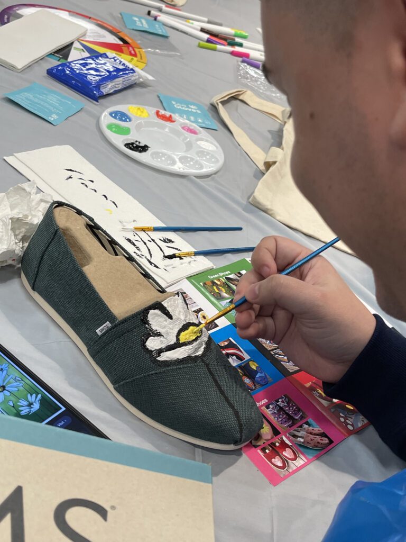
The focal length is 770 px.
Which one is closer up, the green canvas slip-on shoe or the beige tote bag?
green canvas slip-on shoe
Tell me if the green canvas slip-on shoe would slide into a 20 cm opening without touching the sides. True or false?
true
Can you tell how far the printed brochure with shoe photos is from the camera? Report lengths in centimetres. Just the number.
66.8
